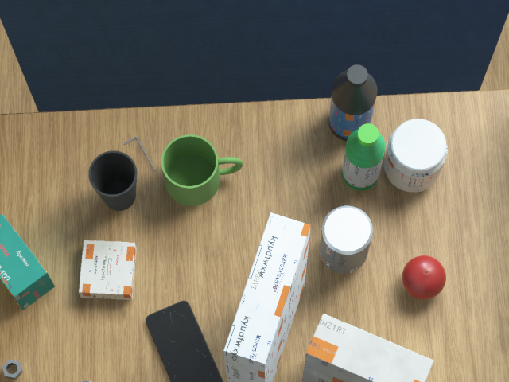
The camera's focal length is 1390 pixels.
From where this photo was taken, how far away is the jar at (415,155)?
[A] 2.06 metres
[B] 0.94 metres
A
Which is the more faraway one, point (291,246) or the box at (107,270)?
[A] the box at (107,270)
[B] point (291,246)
A
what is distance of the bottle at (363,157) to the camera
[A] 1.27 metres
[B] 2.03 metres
B
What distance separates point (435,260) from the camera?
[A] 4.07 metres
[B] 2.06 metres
B
